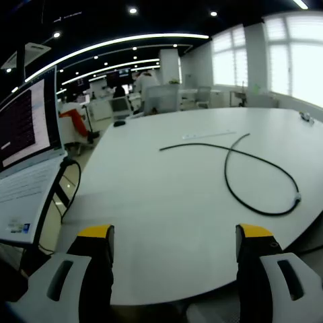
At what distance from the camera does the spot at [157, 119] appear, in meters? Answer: Maybe 0.711 m.
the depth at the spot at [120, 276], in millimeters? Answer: It's about 171 mm away.
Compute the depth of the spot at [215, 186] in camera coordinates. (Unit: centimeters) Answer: Maybe 32.8 cm.
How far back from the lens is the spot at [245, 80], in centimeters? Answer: 211.4 cm.
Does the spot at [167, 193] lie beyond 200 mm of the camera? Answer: yes
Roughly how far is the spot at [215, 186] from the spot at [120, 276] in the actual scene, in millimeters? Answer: Looks like 286 mm.
